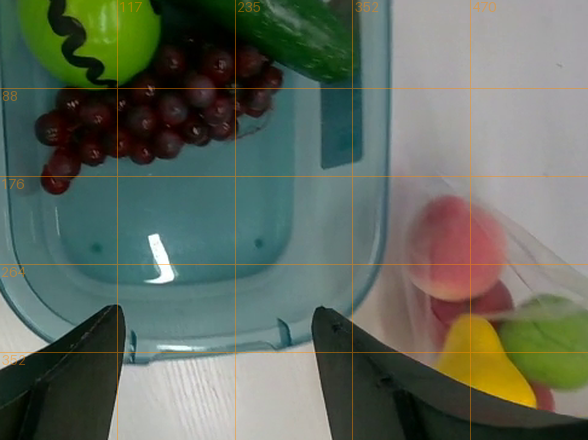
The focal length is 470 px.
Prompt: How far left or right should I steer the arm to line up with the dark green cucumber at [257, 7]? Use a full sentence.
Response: The lateral shift required before the jaws line up with the dark green cucumber at [257, 7] is 1.8 centimetres to the right.

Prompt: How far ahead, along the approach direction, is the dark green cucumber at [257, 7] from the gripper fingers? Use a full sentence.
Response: Only counting the approach direction, the dark green cucumber at [257, 7] is forward of the fingertip plane by 21.3 centimetres.

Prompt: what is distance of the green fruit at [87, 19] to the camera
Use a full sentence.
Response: In camera coordinates, the green fruit at [87, 19] has a depth of 25.4 centimetres.

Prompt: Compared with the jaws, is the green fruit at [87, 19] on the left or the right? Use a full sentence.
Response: The lateral correction needed for the green fruit at [87, 19] is to the left.

